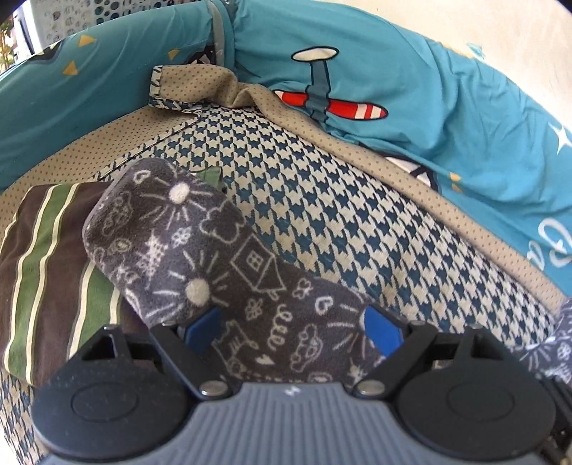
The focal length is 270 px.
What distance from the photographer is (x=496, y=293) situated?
21.5 centimetres

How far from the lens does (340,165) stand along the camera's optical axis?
28.8 centimetres

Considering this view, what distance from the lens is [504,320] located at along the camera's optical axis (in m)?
0.199

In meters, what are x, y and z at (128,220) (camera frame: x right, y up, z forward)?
(-0.119, 0.018, 0.168)

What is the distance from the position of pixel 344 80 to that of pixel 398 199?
16.4 centimetres

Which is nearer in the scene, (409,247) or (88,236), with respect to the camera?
(88,236)

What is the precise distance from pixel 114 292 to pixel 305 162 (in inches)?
8.88

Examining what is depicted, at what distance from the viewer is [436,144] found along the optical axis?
246mm

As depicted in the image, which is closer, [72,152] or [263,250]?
[263,250]

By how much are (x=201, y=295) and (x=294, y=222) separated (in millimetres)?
112

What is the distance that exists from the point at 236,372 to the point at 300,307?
6.5 cm

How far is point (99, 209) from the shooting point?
158 mm

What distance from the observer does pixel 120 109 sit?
0.270 metres

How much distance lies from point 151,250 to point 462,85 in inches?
13.23

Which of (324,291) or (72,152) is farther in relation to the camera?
(72,152)

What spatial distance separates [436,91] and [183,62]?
339 mm

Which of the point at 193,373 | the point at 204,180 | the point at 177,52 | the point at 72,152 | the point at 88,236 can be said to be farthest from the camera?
the point at 177,52

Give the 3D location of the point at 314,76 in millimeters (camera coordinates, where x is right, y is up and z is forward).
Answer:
(29, 223, 301)

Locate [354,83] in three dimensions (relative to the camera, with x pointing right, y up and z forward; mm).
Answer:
(77, 199, 278)

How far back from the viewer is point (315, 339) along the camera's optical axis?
174 mm

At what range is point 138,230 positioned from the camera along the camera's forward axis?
0.172 meters

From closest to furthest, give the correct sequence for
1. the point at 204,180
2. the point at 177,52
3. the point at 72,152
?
the point at 204,180
the point at 72,152
the point at 177,52

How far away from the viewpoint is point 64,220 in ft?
0.541
